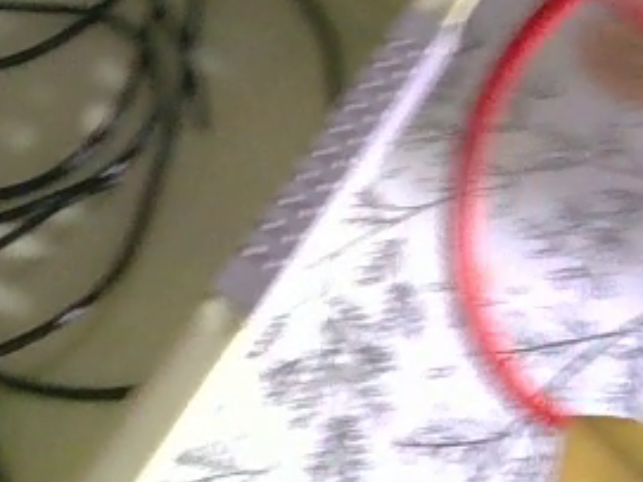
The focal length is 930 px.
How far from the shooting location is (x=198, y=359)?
0.163 metres

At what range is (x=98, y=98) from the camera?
27.8 centimetres

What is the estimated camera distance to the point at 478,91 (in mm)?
291

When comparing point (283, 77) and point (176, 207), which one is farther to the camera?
point (283, 77)

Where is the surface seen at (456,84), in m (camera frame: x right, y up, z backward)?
(0.042, 0.049, -0.292)

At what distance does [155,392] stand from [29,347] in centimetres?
9.7

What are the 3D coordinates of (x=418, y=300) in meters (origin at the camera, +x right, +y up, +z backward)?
(0.026, -0.016, -0.261)

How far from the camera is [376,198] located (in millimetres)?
274

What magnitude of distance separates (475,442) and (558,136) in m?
0.097

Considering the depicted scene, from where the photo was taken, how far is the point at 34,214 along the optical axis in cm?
25.9

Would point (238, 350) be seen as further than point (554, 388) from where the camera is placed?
No

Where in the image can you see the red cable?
(470, 186)

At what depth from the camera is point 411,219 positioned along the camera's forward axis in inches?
10.68

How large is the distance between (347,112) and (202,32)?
0.394ft

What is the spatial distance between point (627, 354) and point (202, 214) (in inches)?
4.71

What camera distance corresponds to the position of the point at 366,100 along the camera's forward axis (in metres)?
0.188

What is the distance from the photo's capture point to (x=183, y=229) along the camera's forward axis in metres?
0.262

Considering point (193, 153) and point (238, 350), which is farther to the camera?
point (193, 153)
